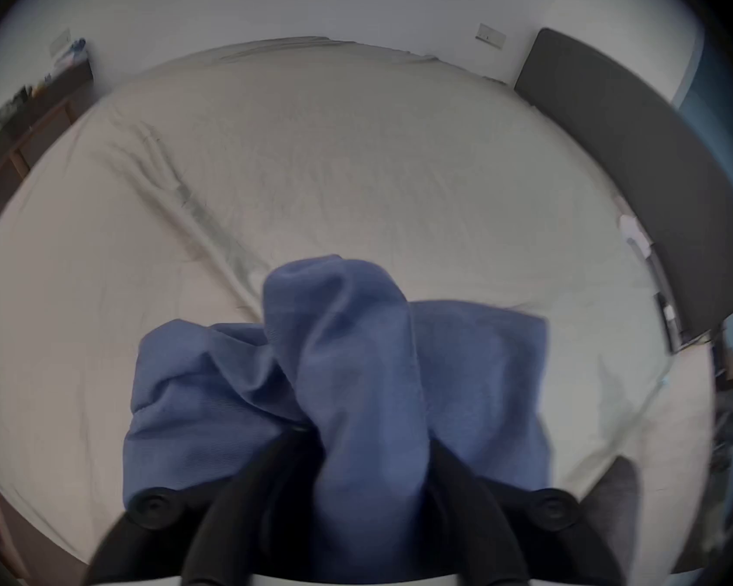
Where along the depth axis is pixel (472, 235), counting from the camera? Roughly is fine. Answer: around 22 centimetres
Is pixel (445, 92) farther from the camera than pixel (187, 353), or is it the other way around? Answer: pixel (445, 92)
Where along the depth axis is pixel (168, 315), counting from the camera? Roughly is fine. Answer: around 13 centimetres
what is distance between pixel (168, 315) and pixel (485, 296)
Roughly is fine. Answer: around 23 centimetres
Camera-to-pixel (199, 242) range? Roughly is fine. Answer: around 16 centimetres
